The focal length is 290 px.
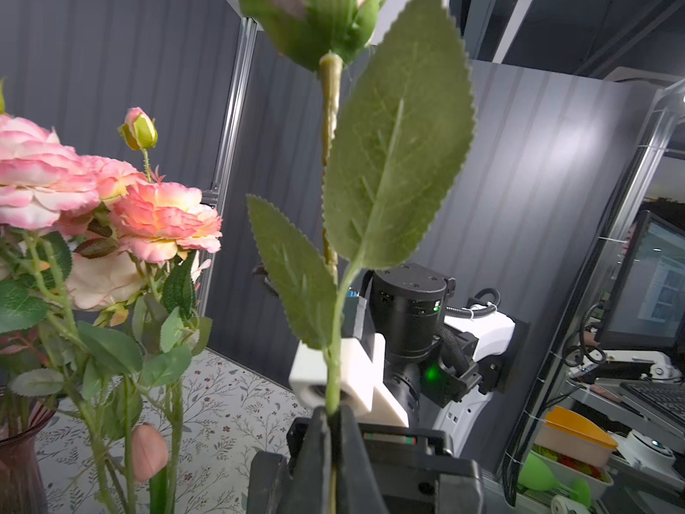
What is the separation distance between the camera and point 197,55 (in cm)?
70.0

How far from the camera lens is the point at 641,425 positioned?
625 millimetres

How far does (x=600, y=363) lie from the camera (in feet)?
2.088

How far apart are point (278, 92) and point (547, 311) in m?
0.891

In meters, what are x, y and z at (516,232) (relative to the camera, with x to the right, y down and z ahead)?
(0.414, -0.054, 0.711)

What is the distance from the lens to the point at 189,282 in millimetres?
214

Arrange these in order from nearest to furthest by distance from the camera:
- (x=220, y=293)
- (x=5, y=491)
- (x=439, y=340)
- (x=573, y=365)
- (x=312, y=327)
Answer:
(x=312, y=327) < (x=439, y=340) < (x=5, y=491) < (x=573, y=365) < (x=220, y=293)

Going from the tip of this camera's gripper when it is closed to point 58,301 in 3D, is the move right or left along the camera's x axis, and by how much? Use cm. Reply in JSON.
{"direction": "left", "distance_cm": 19.3}

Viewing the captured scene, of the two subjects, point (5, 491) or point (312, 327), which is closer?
point (312, 327)

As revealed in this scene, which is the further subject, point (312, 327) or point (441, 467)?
point (441, 467)

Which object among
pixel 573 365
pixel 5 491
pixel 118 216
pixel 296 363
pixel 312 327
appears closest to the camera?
pixel 312 327

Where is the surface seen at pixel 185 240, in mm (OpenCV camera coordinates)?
(-116, -12, 206)

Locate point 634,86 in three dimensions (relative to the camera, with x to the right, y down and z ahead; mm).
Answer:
(607, -333, 628)

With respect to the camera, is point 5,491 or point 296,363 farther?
point 5,491

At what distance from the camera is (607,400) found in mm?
664

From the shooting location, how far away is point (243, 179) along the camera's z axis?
884mm

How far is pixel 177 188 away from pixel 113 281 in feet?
0.352

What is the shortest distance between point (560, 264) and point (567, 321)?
0.122m

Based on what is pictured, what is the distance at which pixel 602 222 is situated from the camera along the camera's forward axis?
2.177 ft

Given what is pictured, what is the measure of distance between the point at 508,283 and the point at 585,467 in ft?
1.762

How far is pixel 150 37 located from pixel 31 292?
2.095 ft

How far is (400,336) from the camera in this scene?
208 millimetres

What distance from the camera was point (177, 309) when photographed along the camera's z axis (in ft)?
0.705

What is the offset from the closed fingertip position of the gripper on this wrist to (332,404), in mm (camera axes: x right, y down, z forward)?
(1, -7, -4)

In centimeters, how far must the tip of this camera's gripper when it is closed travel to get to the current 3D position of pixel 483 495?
9.3

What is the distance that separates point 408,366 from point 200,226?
0.186 m

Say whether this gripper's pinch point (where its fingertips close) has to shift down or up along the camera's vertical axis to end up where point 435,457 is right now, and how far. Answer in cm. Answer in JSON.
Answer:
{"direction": "down", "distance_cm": 4.4}
